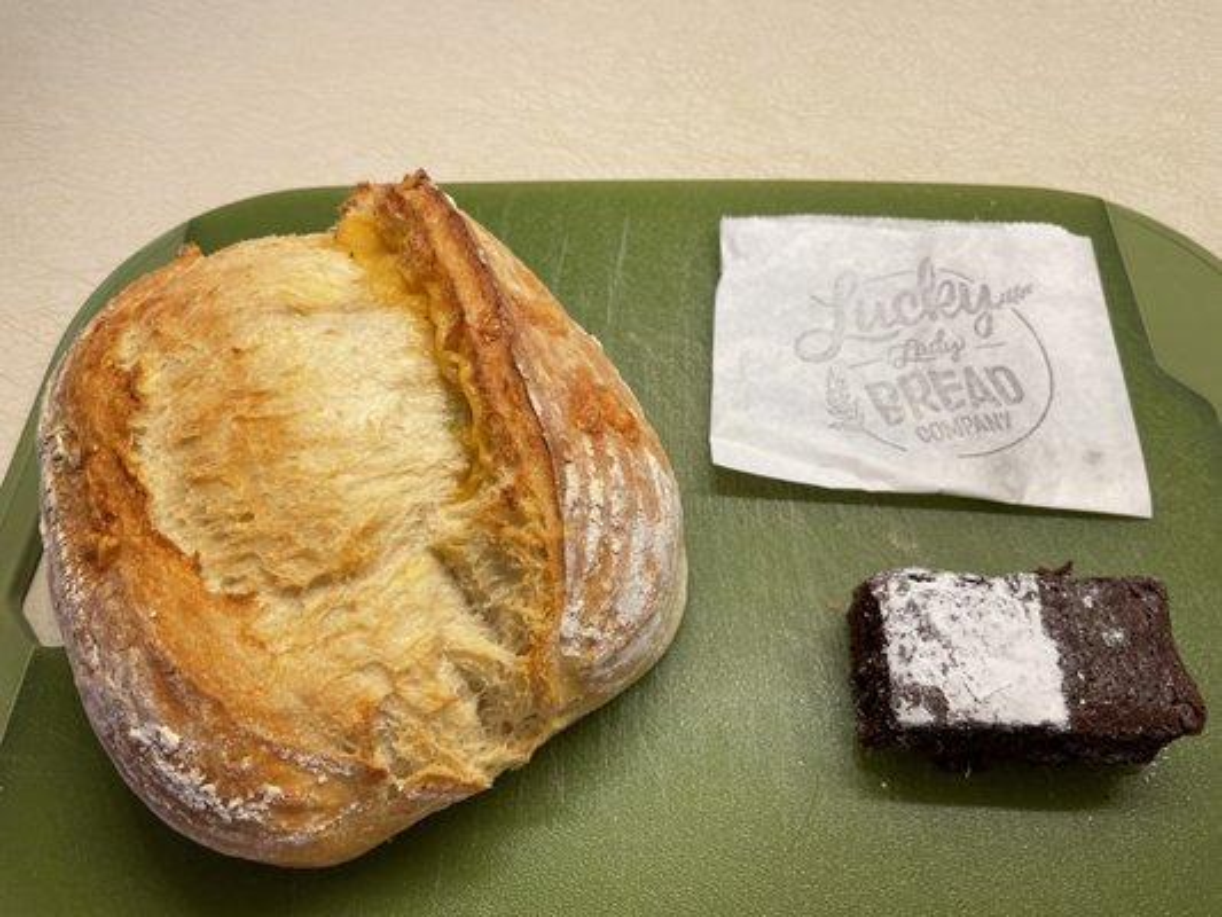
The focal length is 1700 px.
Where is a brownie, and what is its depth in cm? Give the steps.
Pixel: (1019, 668)
Edge pixels: (854, 654), (1197, 691)
Size in the image = sqrt((1197 - 854)^2 + (691 - 654)^2) = 345 px
Real size: about 10.4 cm
Depth = focal length * real size / size in the image = 1700 * 10.4 / 345 = 51.2 cm
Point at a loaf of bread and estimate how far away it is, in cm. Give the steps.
Pixel: (349, 526)
Edge pixels: (150, 801), (528, 271)
Size in the image = sqrt((528 - 150)^2 + (801 - 271)^2) = 651 px
Real size: about 18.8 cm
Depth = focal length * real size / size in the image = 1700 * 18.8 / 651 = 49.1 cm
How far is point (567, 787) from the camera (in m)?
0.532
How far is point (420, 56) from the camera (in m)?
0.792
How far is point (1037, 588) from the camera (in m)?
0.526
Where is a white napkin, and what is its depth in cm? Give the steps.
Pixel: (922, 363)
Edge pixels: (716, 317), (1129, 409)
Size in the image = sqrt((1129 - 716)^2 + (409 - 317)^2) = 423 px
Real size: about 14.8 cm
Depth = focal length * real size / size in the image = 1700 * 14.8 / 423 = 59.5 cm
